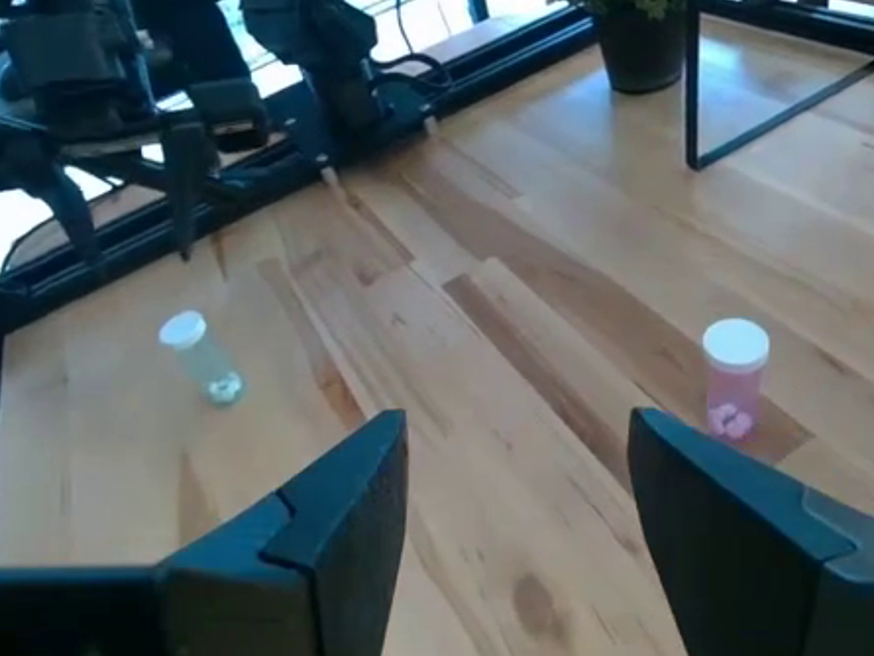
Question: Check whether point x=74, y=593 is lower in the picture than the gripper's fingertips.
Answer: Yes

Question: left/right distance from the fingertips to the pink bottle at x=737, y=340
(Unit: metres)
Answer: Right 0.104 metres

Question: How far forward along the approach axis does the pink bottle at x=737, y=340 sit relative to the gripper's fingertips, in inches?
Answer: Roughly 6.1 inches

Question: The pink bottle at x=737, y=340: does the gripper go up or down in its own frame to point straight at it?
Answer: Down

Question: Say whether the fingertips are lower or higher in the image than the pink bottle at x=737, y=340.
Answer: Lower

